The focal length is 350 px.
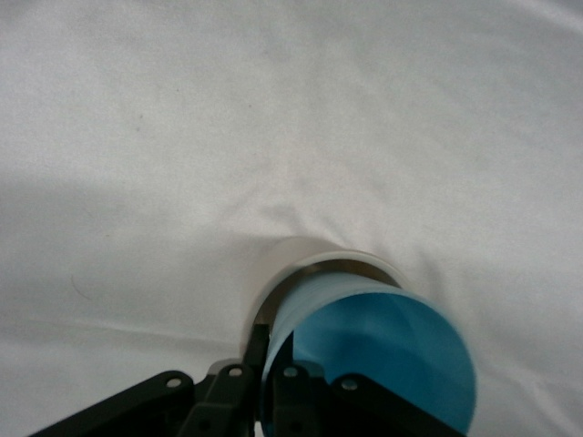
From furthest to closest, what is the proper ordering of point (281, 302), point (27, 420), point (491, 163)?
point (491, 163) > point (27, 420) > point (281, 302)

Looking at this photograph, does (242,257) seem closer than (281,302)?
No

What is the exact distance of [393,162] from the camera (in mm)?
253

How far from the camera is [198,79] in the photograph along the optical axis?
226 millimetres

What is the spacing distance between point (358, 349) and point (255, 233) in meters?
0.099

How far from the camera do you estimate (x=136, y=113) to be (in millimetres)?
222

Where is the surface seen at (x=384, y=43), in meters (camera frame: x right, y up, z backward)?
(0.063, 0.126, -0.246)

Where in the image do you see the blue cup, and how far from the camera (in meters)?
(382,355), 0.187 meters

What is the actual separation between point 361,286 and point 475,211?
161 millimetres

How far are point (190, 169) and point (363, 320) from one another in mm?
142

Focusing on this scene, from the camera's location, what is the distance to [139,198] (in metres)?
0.226

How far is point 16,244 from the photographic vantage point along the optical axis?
0.215 metres

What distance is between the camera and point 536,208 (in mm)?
276

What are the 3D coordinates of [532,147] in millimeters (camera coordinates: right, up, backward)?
(184, 58, -271)

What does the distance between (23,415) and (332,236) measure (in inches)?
9.07

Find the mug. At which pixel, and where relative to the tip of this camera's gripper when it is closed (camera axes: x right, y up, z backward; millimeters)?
(292, 260), offset (9, 37, -71)

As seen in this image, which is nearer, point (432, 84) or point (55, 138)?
point (55, 138)

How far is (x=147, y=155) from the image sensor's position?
8.84 inches

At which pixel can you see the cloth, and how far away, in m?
(182, 137), 0.228 m

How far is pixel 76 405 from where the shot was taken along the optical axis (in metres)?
0.228
